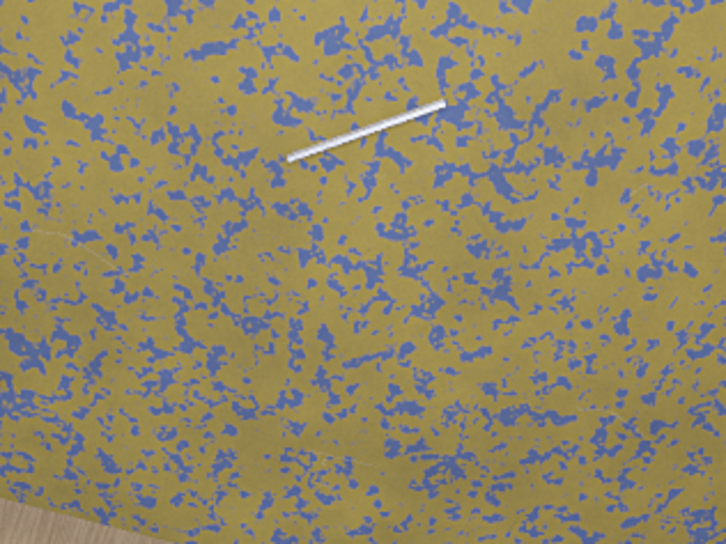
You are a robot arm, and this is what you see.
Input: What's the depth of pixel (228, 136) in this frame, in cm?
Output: The depth is 33.4 centimetres.
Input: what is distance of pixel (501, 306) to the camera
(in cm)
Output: Approximately 36.5 centimetres.
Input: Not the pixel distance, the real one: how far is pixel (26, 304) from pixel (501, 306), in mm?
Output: It's about 204 millimetres.
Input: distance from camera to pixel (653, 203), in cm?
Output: Looks like 34.1 centimetres.
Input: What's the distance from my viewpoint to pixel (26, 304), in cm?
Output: It's 37.1 centimetres away.
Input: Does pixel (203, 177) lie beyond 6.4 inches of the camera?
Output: Yes.
